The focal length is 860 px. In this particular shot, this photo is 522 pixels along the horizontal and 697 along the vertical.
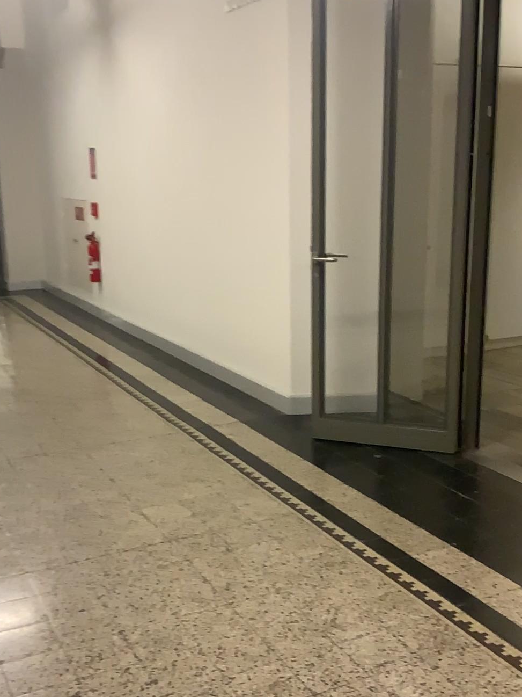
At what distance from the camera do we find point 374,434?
4.86 meters

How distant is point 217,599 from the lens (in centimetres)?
308

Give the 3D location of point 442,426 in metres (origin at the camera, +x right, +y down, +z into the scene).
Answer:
(1.01, 0.43, 4.78)

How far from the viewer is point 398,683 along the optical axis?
2.56 meters

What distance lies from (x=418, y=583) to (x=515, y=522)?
0.75 metres

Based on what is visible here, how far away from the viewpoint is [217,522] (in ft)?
12.3

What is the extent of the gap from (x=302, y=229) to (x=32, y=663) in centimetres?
278

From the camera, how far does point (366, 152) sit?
14.7ft

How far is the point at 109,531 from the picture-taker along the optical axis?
3672 millimetres

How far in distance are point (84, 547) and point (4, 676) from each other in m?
0.93

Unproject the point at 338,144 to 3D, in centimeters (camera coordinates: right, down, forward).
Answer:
(40, -106, 451)

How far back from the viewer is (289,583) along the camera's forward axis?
3.20 m

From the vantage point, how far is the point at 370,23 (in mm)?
4298

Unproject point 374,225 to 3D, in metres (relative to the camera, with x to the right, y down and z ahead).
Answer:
(0.60, -0.65, 4.57)

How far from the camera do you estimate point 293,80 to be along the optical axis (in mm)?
4624
